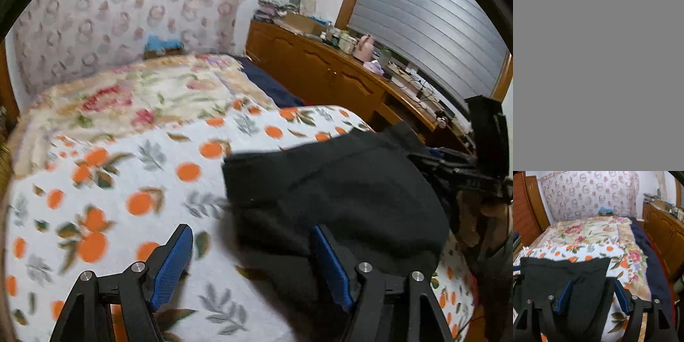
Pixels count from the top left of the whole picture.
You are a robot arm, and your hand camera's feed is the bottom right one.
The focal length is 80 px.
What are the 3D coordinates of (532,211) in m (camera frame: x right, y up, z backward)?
(-0.931, 0.664, -0.758)

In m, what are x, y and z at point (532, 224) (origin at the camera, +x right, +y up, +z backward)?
(-0.917, 0.468, -0.815)

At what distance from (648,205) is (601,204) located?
991 mm

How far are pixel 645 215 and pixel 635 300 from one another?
1.903 metres

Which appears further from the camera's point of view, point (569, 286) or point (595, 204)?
point (595, 204)

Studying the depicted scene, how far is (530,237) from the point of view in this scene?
31.88 inches

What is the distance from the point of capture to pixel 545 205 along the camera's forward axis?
1410 millimetres

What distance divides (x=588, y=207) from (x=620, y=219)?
36.74 inches

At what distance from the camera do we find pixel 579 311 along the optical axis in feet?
0.352

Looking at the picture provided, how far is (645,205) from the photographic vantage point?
51.37 inches

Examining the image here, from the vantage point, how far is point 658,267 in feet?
1.441

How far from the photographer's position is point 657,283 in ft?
1.202

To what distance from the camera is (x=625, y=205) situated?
1.465 m

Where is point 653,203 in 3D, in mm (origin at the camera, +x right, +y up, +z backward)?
(1048, 1001, -1049)

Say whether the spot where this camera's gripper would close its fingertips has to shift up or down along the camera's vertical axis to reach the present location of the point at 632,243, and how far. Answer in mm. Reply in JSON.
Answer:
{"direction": "up", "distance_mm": 153}

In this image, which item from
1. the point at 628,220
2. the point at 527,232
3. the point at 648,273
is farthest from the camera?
the point at 628,220

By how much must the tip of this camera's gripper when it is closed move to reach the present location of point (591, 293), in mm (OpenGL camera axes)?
(-6, -23, -10)

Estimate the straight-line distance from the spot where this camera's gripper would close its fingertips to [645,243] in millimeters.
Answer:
702

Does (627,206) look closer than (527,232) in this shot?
No

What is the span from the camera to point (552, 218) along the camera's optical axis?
1.759m

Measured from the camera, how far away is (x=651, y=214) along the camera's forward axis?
1.159m

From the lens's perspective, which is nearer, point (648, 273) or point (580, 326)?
point (580, 326)

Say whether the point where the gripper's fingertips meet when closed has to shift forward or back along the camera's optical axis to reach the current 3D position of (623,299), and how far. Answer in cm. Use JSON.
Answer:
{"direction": "back", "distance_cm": 5.2}

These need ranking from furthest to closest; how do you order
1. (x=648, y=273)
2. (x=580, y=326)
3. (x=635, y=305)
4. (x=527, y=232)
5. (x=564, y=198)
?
(x=564, y=198) → (x=527, y=232) → (x=648, y=273) → (x=580, y=326) → (x=635, y=305)

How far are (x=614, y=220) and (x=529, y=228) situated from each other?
1.184 m

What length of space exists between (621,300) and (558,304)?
2.72 inches

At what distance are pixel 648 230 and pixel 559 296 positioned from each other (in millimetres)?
1798
